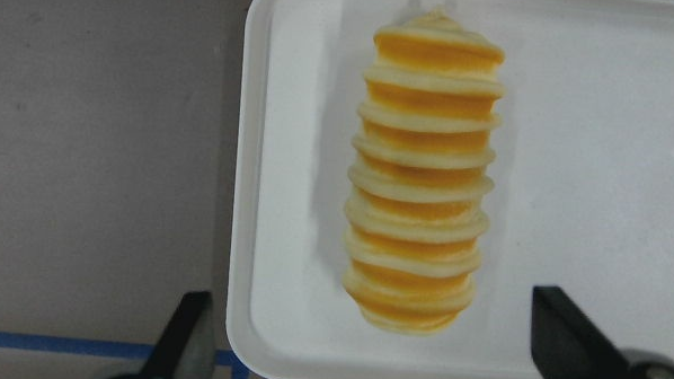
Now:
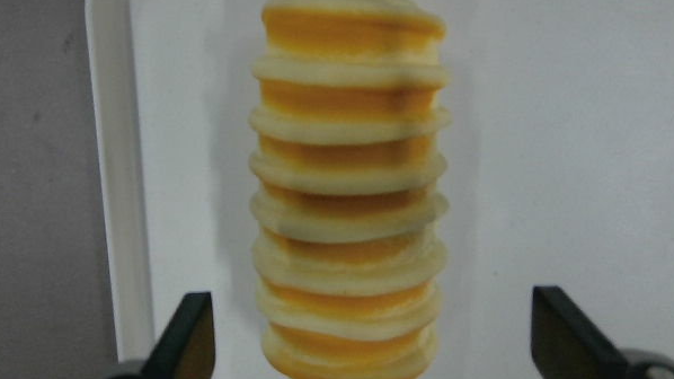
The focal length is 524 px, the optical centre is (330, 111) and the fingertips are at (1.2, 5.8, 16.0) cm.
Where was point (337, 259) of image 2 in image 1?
[415, 215]
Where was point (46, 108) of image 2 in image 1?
[195, 93]
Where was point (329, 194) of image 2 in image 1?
[418, 167]
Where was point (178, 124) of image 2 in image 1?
[294, 111]
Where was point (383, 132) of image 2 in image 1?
[459, 126]
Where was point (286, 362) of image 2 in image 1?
[365, 293]
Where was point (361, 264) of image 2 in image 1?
[432, 220]
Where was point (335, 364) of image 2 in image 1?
[404, 294]
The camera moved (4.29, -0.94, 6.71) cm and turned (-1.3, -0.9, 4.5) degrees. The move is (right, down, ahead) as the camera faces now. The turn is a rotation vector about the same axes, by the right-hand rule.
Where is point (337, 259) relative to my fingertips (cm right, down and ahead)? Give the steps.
In image 1: (415, 215)
Lens distortion: small
With the camera's turn undone = (415, 215) rotated by (1.3, 0.9, -4.5) degrees = (431, 196)
Parallax in x = 431 - 337 = 94 px
Pixels from centre = 431 - 330 = 101 px
Depth = (focal length * move right - pixels from centre * move ahead) / parallax = (524 * 4.29 - 101 * 6.71) / 94 = (2247.96 - 677.71) / 94 = 1570.25 / 94 = 16.7 cm
Right of the camera = (x - centre x) * depth / focal length = (337 - 330) * 16.7 / 524 = 0.2 cm
Down from the camera = (y - centre y) * depth / focal length = (259 - 111) * 16.7 / 524 = 4.7 cm
From the fingertips = (right, down, depth) - fingertips = (0.2, 4.7, 16.7) - (1.2, 5.8, 16.0) = (-1.0, -1.1, 0.7) cm
Between the fingers? maybe
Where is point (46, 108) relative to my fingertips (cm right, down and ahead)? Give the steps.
In image 1: (195, 93)
Lens distortion: small
With the camera's turn undone = (195, 93) rotated by (1.3, 0.9, -4.5) degrees = (202, 91)
Parallax in x = 202 - 46 = 156 px
Pixels from centre = 202 - 330 = -128 px
Depth = (focal length * move right - pixels from centre * move ahead) / parallax = (524 * 4.29 - (-128) * 6.71) / 156 = (2247.96 - (-858.88)) / 156 = 3106.84 / 156 = 19.9 cm
Right of the camera = (x - centre x) * depth / focal length = (46 - 330) * 19.9 / 524 = -10.8 cm
Down from the camera = (y - centre y) * depth / focal length = (108 - 111) * 19.9 / 524 = -0.1 cm
From the fingertips = (right, down, depth) - fingertips = (-10.8, -0.1, 19.9) - (1.2, 5.8, 16.0) = (-12.0, -5.9, 3.9) cm
Between the fingers? no
